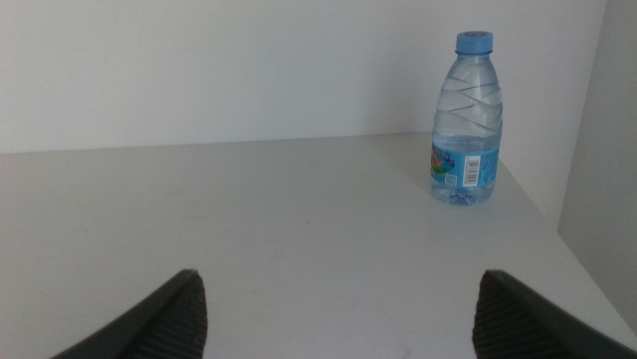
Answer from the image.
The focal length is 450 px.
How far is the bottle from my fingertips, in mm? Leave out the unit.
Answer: 344
